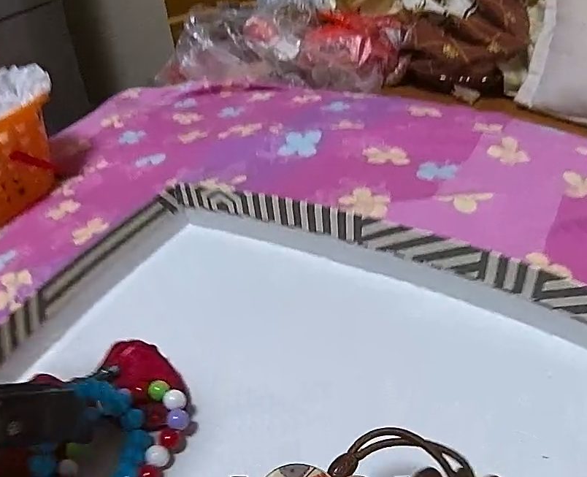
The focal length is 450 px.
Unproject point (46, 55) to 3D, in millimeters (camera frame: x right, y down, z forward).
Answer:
(-704, -596, 1119)

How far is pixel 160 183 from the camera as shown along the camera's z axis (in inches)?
17.12

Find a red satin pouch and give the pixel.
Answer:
[135, 361]

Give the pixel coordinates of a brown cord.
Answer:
(380, 442)

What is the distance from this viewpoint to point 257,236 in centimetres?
30.1

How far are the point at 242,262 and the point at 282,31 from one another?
0.704 meters

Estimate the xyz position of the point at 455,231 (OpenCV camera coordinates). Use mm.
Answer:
(102, -8, 277)

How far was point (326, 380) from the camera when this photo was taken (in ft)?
0.653

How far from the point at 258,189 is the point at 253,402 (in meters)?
0.225

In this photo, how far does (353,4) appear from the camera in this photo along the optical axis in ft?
2.796

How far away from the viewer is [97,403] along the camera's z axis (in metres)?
0.180

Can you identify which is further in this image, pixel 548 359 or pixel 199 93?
pixel 199 93

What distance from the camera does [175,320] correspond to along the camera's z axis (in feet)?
0.821

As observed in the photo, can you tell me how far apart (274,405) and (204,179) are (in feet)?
0.919

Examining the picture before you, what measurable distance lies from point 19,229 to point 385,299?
401 millimetres

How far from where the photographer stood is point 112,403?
0.181 m

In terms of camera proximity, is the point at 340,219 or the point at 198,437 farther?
the point at 340,219

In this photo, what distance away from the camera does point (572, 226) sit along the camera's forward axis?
0.280 meters

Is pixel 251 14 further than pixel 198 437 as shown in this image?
Yes
